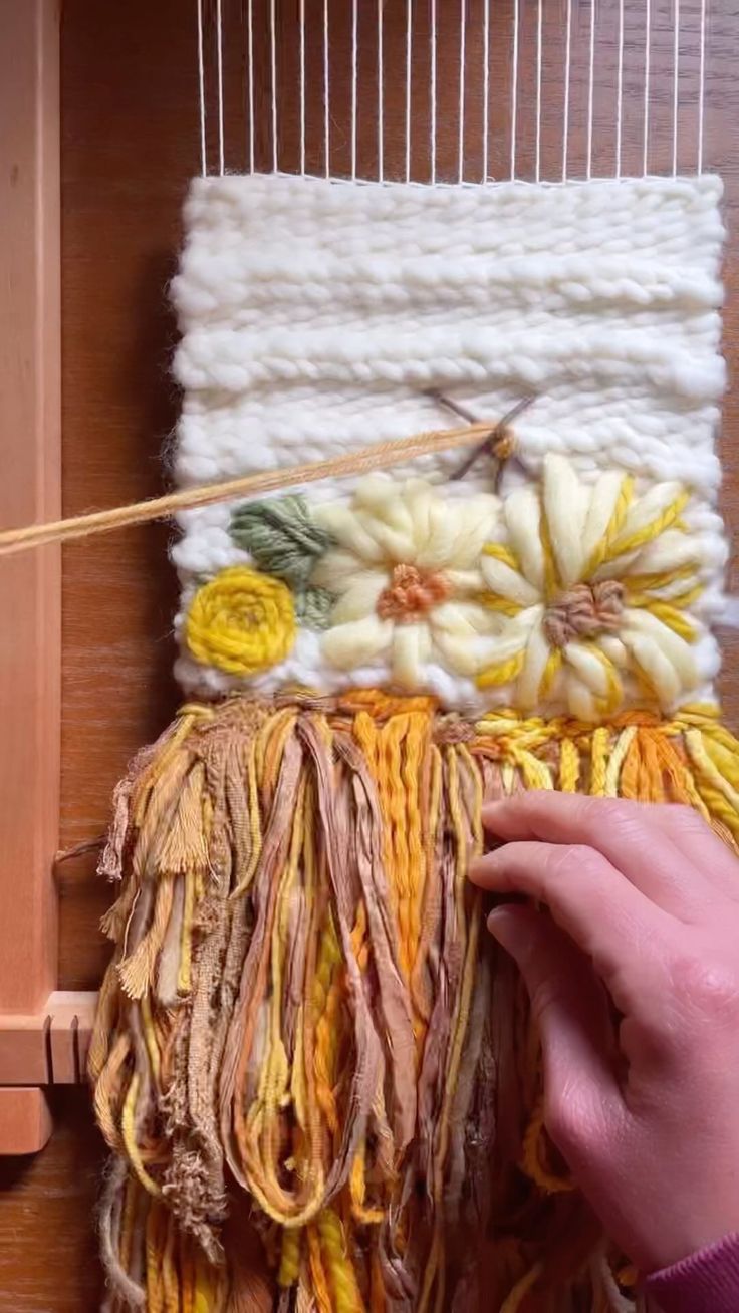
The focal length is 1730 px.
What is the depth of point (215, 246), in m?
0.615
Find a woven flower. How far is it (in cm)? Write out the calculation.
Position in the image: (590, 592)
Edges: (585, 719), (604, 474)
Apparent size = sqrt((604 - 585)^2 + (719 - 474)^2) = 246 px
True size: about 8.5 cm
Distance = focal length * true size / apparent size = 1730 * 8.5 / 246 = 59.8 cm
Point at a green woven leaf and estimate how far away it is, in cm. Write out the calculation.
Position in the image: (281, 537)
Edges: (240, 506), (312, 566)
Apparent size = sqrt((312 - 240)^2 + (566 - 506)^2) = 94 px
True size: about 3.3 cm
Distance = focal length * true size / apparent size = 1730 * 3.3 / 94 = 60.7 cm
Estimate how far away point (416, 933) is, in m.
0.596
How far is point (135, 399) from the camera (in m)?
0.643
